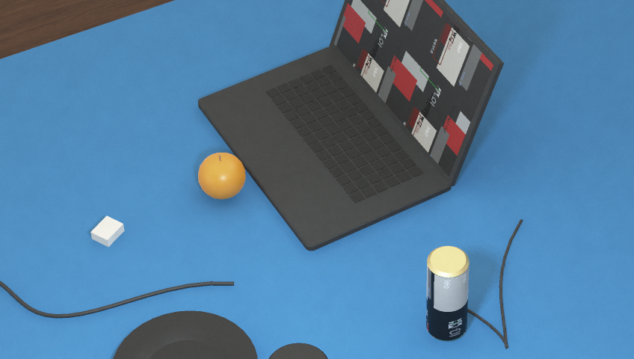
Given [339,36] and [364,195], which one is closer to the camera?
[364,195]

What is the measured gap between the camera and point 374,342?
7.913 feet

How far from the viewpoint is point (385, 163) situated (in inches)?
103.14

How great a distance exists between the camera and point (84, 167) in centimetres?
265.3

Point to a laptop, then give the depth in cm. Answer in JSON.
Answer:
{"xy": [362, 117], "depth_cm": 268.5}

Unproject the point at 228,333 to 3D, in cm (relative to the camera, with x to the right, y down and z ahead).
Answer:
(-11.5, 20.0, 241.5)

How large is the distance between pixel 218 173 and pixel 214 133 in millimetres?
147

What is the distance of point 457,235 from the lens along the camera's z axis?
253.6 centimetres

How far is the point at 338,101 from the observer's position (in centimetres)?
271.1

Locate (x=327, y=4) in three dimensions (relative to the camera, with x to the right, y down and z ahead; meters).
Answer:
(0.017, -0.273, 2.881)

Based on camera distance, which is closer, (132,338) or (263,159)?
(132,338)

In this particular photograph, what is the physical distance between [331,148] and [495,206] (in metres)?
0.252

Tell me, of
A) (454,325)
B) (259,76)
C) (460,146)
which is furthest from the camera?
(259,76)

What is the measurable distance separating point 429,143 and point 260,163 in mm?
241

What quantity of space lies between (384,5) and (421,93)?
0.148 metres

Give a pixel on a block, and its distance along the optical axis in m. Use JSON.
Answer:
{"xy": [107, 231], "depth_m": 2.544}

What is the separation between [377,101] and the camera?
2.708 meters

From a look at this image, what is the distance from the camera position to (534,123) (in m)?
2.681

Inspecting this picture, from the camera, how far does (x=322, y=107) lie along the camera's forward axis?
2.704m
